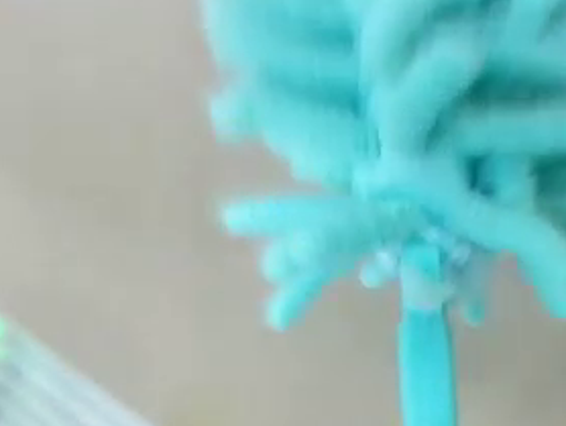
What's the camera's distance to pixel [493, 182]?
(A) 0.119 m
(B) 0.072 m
A
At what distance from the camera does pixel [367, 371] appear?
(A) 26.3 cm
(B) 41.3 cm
B
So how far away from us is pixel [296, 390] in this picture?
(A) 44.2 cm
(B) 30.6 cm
A
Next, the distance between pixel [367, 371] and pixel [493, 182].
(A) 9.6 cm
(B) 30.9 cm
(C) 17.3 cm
B
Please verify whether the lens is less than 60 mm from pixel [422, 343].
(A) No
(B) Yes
A
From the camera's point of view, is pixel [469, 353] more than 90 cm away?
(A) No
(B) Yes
A
